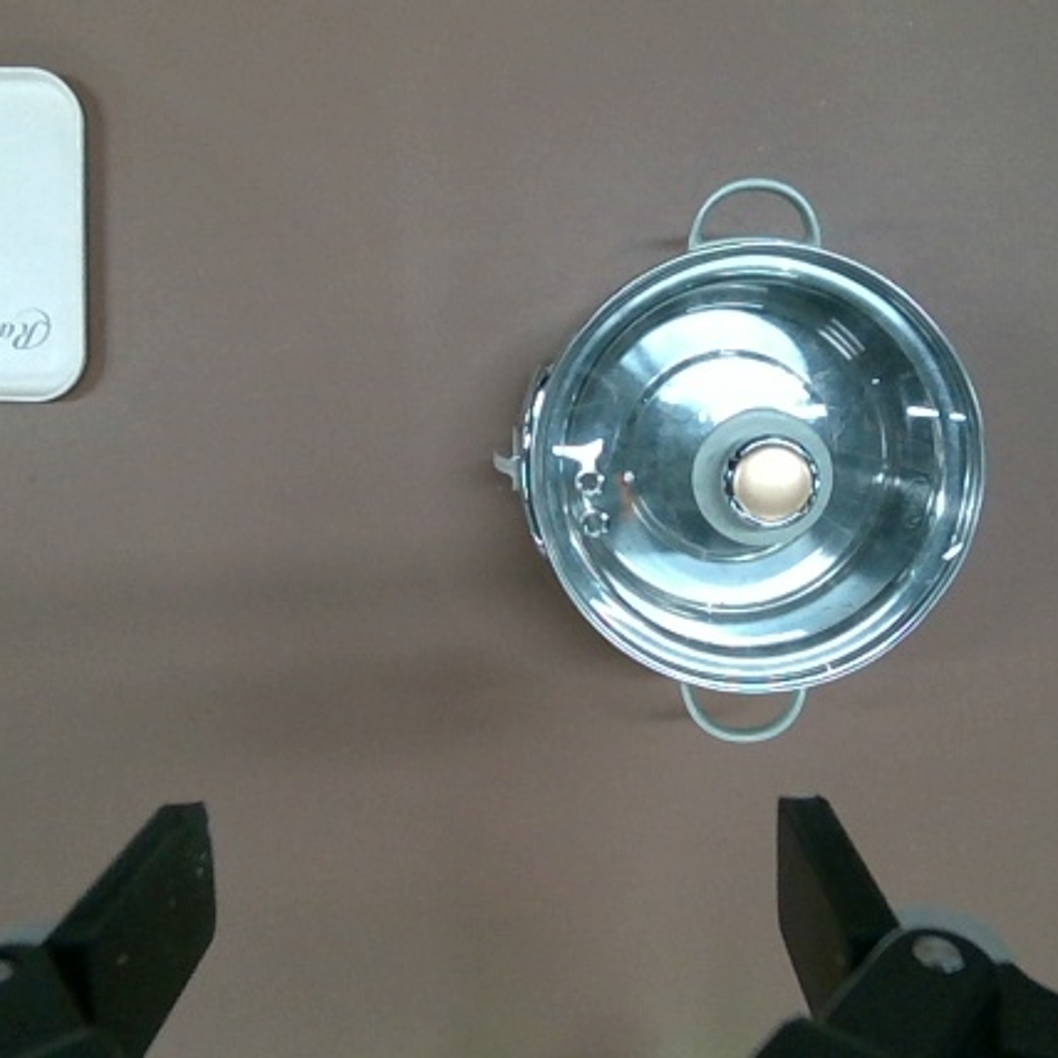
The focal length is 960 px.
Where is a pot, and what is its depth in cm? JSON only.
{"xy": [756, 476], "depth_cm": 45.8}
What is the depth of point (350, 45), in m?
0.63
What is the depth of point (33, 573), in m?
0.67
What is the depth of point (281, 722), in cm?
66.7
